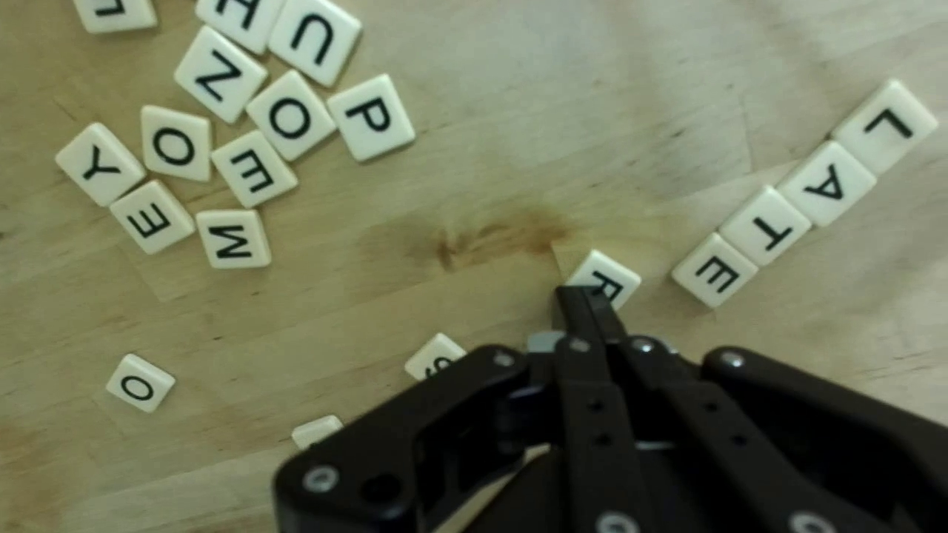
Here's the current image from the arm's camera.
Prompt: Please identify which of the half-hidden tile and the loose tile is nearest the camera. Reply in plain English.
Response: The loose tile is nearer the lens.

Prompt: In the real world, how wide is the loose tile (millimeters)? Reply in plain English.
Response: The loose tile: about 19 millimeters.

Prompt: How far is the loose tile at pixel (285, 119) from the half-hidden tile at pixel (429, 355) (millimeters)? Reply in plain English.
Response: Estimated: 87 millimeters.

